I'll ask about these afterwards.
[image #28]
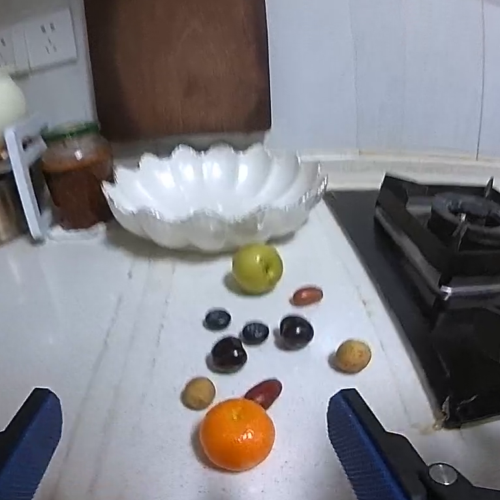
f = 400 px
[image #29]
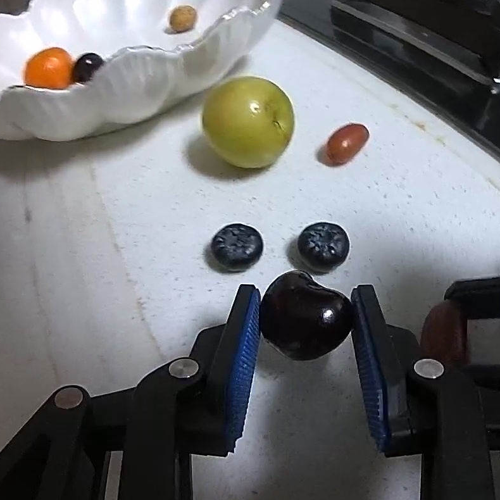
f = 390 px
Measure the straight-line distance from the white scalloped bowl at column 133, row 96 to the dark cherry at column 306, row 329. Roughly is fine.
around 15 cm
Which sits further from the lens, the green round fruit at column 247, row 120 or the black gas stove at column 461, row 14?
the black gas stove
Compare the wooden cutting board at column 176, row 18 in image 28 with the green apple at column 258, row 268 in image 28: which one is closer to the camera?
the green apple
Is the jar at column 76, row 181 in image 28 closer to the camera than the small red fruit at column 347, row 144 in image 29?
nope
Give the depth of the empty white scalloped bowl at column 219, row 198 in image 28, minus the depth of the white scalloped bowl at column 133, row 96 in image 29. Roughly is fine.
40 cm
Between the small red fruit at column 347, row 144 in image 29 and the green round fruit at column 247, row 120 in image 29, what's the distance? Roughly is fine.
around 6 cm
